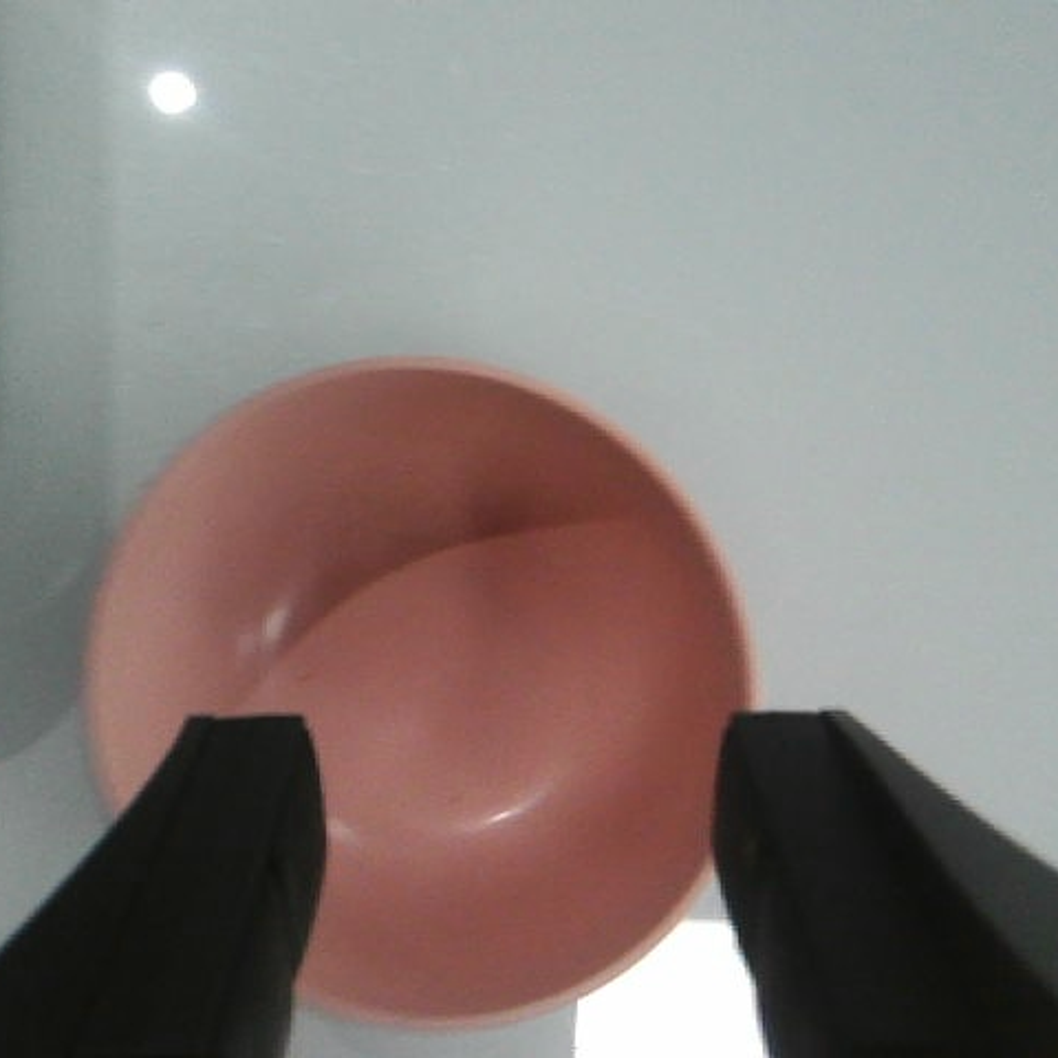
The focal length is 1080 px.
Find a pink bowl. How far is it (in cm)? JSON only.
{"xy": [404, 552], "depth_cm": 24.5}
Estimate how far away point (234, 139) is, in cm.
27.9
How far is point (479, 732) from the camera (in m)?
0.247
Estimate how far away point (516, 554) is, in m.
0.244
